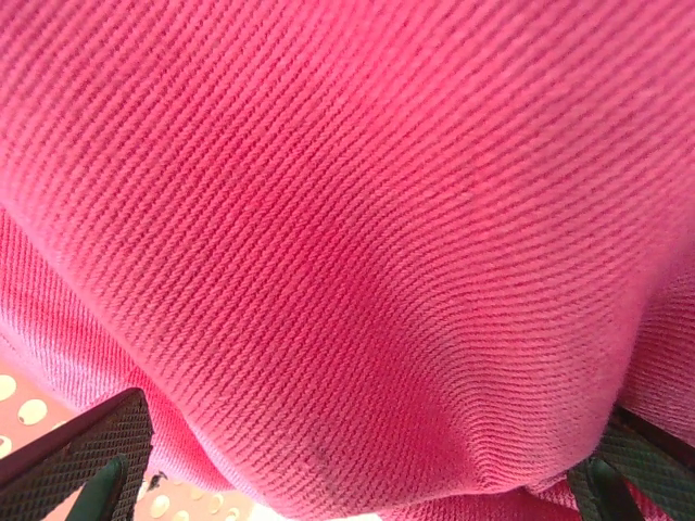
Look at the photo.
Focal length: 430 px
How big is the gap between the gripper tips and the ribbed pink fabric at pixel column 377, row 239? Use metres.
0.045 m
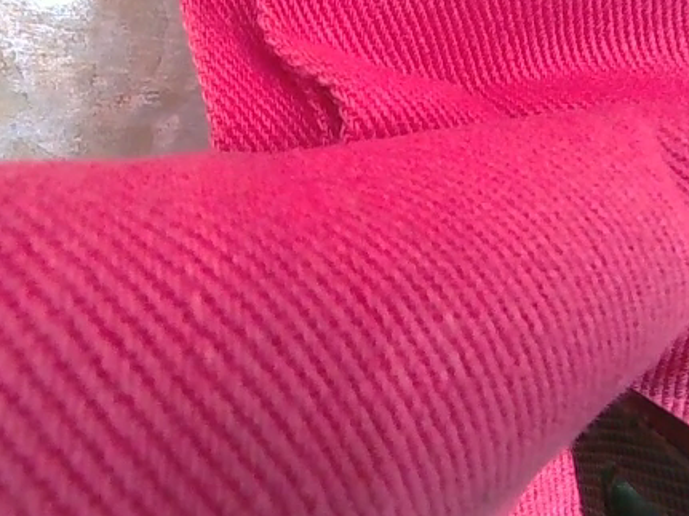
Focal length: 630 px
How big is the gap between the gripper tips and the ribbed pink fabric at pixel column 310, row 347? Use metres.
0.048 m
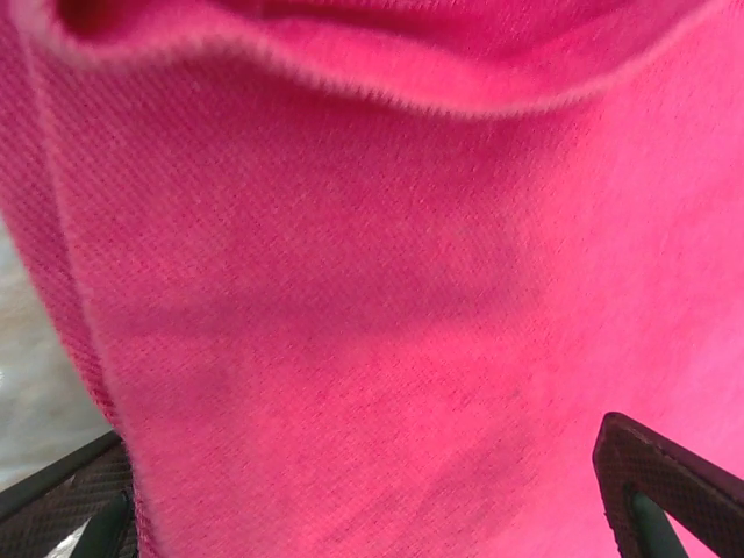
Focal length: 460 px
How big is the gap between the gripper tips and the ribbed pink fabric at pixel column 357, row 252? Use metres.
0.040 m
